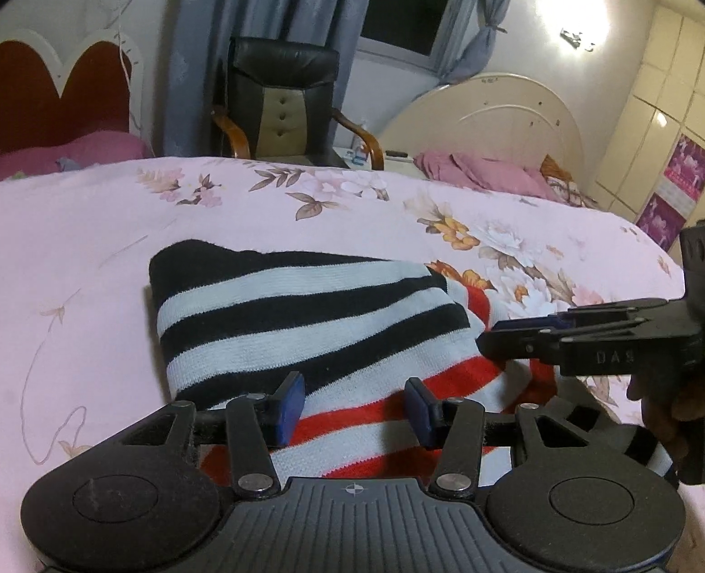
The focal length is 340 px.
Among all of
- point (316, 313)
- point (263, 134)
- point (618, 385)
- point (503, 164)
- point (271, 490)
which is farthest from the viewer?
point (503, 164)

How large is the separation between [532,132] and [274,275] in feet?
7.825

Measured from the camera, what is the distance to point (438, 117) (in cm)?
166.2

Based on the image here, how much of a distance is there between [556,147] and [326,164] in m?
1.883

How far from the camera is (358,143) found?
1609 millimetres

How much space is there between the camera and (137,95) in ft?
3.415

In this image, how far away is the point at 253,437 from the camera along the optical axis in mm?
77

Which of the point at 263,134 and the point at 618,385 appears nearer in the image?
the point at 618,385

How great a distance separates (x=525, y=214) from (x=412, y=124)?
4.495ft

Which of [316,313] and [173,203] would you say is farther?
[173,203]

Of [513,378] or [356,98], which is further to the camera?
[356,98]

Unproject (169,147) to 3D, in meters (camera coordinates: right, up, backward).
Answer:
(-0.777, 0.604, -1.205)

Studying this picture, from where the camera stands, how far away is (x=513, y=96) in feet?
5.485

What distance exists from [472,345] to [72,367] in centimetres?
23.3

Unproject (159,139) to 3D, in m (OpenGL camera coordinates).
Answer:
(-0.843, 0.658, -1.214)

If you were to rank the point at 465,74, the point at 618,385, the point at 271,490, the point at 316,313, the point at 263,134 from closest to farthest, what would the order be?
the point at 271,490 < the point at 316,313 < the point at 618,385 < the point at 263,134 < the point at 465,74

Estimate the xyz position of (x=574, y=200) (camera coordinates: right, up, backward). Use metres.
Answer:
(1.631, 0.658, -2.062)

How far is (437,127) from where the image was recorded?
67.04 inches

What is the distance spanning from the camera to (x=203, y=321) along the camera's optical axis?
0.144 m

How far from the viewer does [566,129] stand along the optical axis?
1972mm

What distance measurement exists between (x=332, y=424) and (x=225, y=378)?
0.049 m

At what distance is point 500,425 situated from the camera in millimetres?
86

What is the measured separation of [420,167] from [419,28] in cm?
81.1
